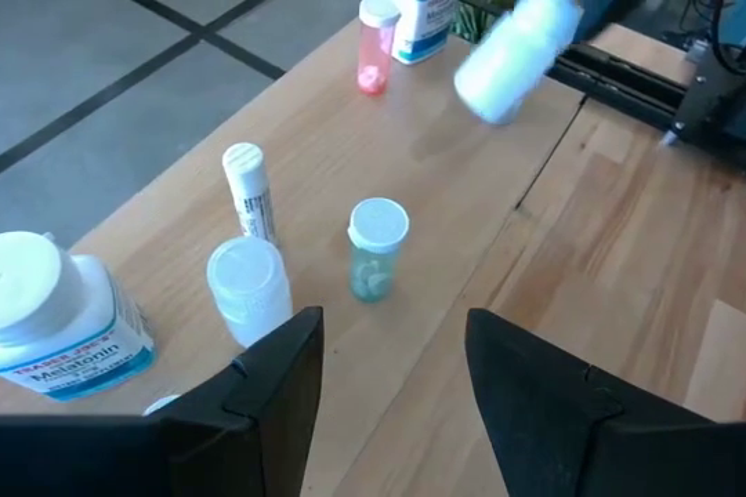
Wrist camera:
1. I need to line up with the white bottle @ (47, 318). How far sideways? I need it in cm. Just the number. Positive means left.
+12.2
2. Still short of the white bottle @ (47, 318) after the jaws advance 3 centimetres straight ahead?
yep
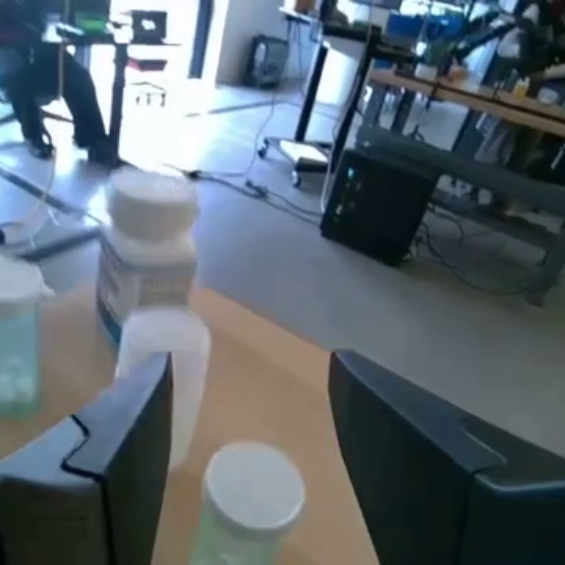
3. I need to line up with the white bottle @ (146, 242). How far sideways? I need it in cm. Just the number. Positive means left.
+3.9
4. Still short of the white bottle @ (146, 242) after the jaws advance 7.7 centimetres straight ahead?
yep
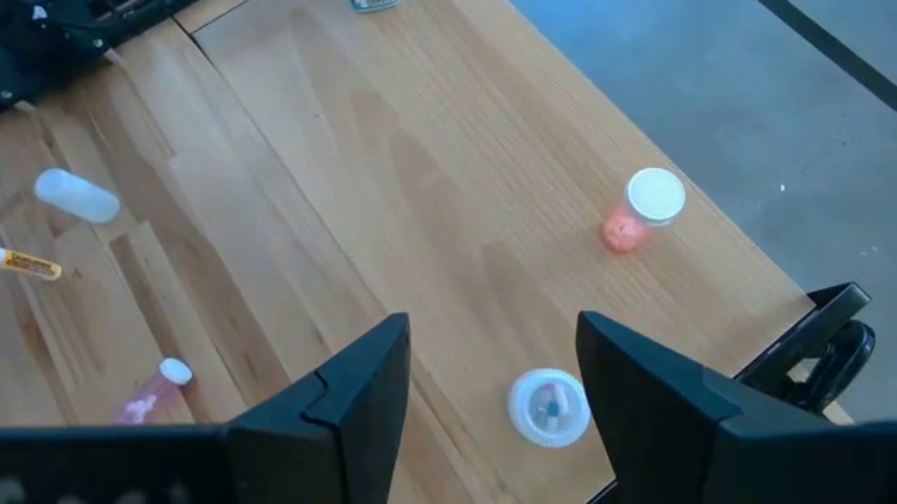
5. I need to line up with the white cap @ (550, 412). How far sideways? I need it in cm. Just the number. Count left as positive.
-2.8
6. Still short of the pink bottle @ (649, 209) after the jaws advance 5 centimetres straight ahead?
yep
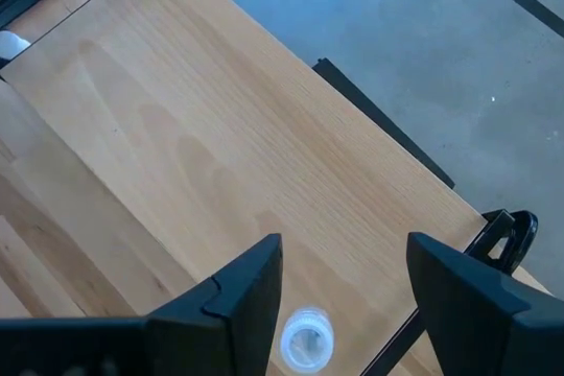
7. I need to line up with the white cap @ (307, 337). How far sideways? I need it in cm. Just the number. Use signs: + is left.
+1.7
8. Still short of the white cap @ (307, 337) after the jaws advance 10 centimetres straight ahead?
nope
